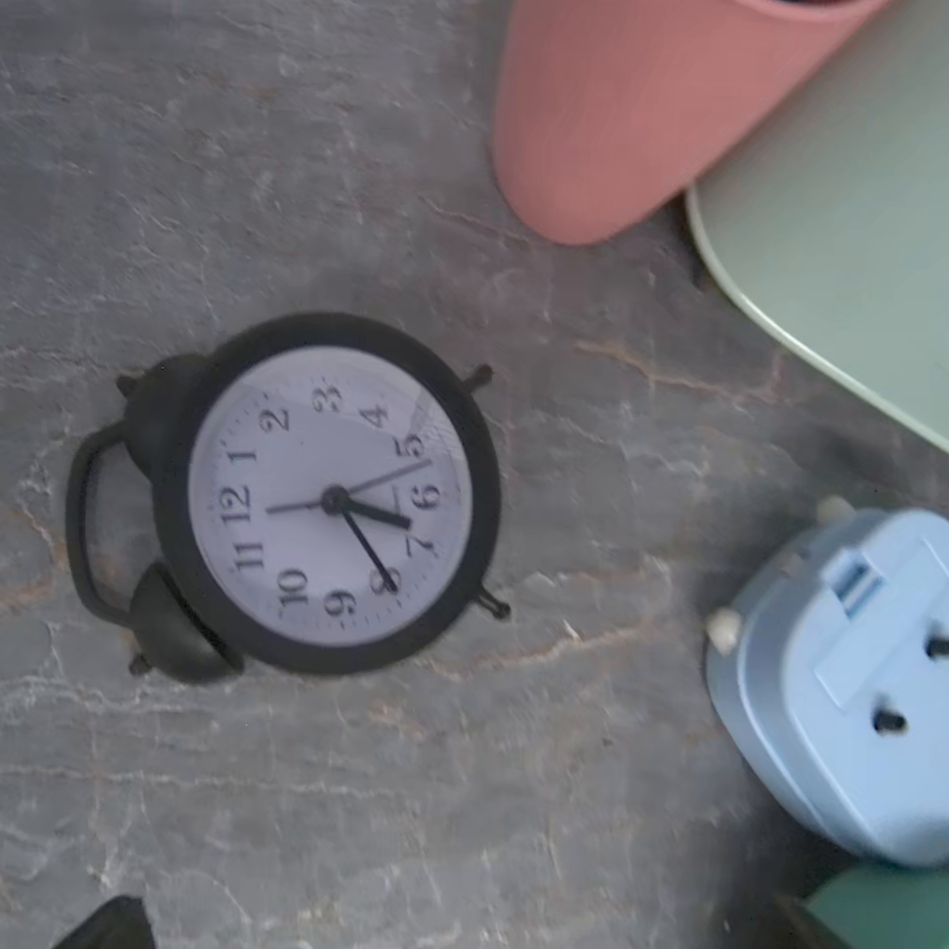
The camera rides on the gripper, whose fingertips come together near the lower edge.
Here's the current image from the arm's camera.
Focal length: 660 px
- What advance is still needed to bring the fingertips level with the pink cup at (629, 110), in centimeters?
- 12.1 cm ahead.
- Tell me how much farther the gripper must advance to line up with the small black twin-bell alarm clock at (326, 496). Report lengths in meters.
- I'd say 0.099 m.
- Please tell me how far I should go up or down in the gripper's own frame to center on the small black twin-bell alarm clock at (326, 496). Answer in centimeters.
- It's 2.1 cm up.
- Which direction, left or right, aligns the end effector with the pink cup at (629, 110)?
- Right.
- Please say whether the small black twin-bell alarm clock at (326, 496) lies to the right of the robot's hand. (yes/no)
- No.
